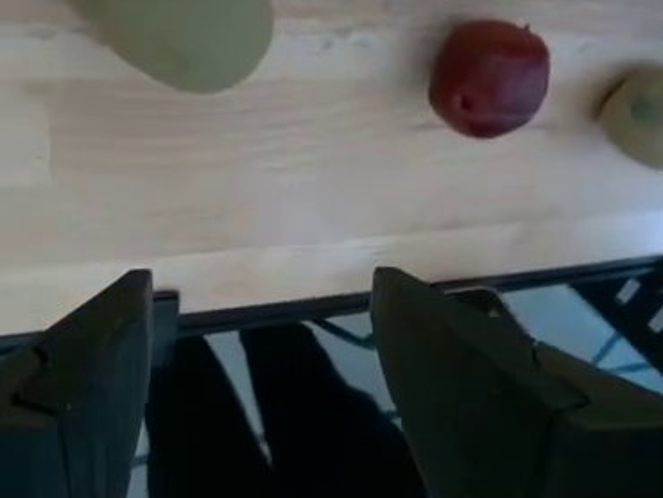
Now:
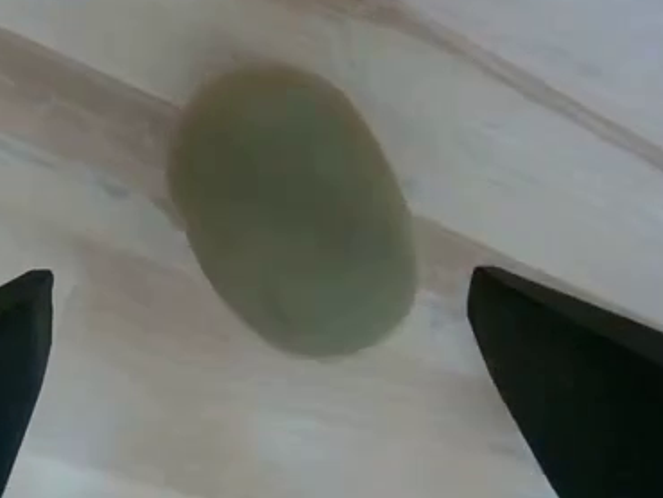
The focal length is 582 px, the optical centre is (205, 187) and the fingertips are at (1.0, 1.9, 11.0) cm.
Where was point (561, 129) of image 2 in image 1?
out of view
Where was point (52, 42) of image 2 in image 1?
out of view
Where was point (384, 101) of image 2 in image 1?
out of view
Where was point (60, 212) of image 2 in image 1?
[11, 68]
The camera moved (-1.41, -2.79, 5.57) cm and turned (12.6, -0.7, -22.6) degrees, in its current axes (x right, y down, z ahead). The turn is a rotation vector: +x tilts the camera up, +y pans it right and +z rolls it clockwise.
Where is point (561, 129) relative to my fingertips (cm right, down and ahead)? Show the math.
In image 1: out of view, so can't triangulate
Estimated depth ~ 15.7 cm
Right of the camera = (x - centre x) * depth / focal length = (561 - 205) * 15.7 / 582 = 9.6 cm
Down from the camera = (y - centre y) * depth / focal length = (129 - 187) * 15.7 / 582 = -1.6 cm
Offset = (right, down, depth) - fingertips = (9.6, -1.6, 15.7) - (1.0, 1.9, 11.0) = (8.6, -3.5, 4.7) cm
Is that point where the fingertips would close? no
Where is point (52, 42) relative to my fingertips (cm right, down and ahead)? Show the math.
In image 1: out of view, so can't triangulate
Estimated depth ~ 14.2 cm
Right of the camera = (x - centre x) * depth / focal length = (52 - 205) * 14.2 / 582 = -3.7 cm
Down from the camera = (y - centre y) * depth / focal length = (42 - 187) * 14.2 / 582 = -3.5 cm
Offset = (right, down, depth) - fingertips = (-3.7, -3.5, 14.2) - (1.0, 1.9, 11.0) = (-4.7, -5.4, 3.2) cm
Is that point where the fingertips would close? no
